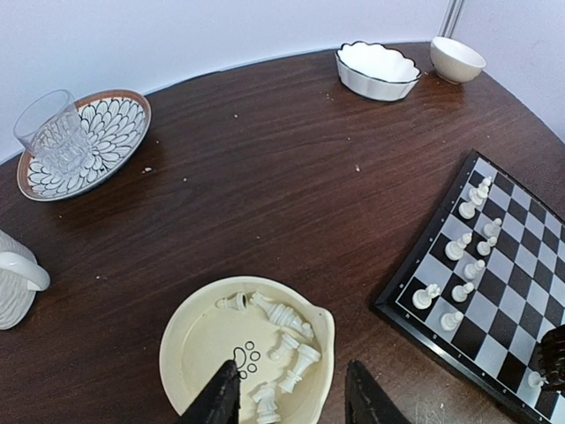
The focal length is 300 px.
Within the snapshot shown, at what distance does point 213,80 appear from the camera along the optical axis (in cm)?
43.7

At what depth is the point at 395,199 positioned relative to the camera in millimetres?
321

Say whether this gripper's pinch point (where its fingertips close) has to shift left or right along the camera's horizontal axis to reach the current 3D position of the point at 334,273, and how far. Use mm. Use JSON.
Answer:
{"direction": "right", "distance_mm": 40}

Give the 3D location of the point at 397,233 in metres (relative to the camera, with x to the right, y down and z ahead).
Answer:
(0.112, 0.014, 0.297)

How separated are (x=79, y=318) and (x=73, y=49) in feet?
1.25

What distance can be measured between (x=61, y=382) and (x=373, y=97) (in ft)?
1.75

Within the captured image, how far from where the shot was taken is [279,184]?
1.065 feet

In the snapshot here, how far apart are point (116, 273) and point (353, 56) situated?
0.47 metres

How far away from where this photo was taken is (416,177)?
0.34 meters

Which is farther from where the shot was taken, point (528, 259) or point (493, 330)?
point (528, 259)

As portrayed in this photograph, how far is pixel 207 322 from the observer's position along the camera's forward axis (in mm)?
229

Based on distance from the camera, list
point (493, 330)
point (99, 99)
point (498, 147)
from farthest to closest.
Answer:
point (498, 147) → point (99, 99) → point (493, 330)

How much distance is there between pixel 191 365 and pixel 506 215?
373 millimetres

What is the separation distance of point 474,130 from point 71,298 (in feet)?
1.96

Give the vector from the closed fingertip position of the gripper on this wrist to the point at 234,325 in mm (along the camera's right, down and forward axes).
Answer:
(-47, 33, 136)

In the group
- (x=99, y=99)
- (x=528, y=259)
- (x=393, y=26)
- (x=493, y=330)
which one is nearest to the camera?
(x=493, y=330)

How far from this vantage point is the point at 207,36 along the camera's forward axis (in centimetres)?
41.7

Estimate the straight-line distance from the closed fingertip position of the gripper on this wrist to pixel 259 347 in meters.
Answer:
0.14

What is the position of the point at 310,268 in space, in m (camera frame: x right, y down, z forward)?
(0.018, 0.044, 0.273)

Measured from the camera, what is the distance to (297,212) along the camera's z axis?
30.6 centimetres

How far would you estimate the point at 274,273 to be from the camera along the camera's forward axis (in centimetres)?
26.9

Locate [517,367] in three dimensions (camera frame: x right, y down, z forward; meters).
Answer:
(0.217, 0.141, 0.202)

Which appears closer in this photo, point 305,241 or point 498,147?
point 305,241

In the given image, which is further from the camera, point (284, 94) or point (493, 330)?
point (284, 94)

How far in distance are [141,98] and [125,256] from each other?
22.2 centimetres

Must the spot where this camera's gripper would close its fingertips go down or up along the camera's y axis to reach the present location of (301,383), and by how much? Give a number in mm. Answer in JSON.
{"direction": "down", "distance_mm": 70}

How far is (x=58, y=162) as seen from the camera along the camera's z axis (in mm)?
283
